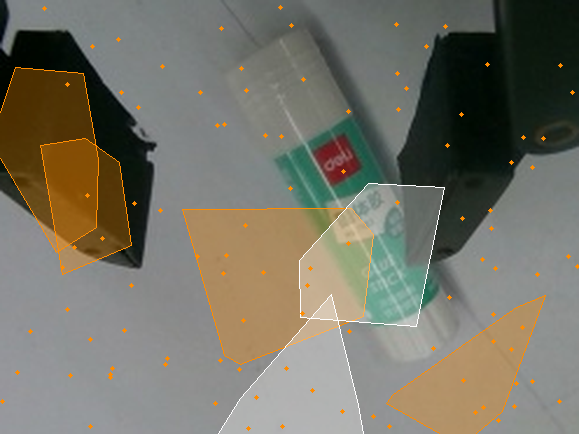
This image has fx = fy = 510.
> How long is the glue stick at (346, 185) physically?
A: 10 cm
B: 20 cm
A
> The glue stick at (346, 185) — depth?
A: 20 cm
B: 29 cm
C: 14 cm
C
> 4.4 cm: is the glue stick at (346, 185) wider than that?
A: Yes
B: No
B
